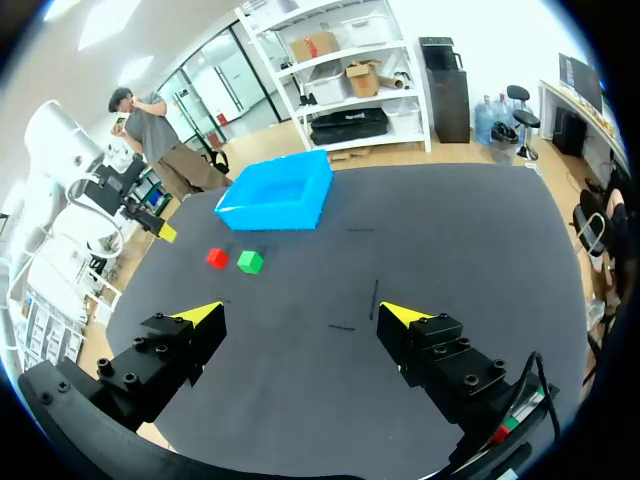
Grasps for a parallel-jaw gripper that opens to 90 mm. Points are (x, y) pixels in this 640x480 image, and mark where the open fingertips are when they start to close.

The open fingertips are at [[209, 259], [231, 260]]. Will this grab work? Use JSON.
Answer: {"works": true}

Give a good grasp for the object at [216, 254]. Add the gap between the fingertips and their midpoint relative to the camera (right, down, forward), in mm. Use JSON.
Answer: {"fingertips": [[217, 270], [227, 252]], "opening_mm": 46, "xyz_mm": [-180, 59, 415]}

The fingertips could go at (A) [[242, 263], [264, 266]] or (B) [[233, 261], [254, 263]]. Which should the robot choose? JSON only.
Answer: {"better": "A", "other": "finger_hits_object"}

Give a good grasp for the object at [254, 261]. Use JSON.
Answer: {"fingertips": [[245, 280], [259, 250]]}

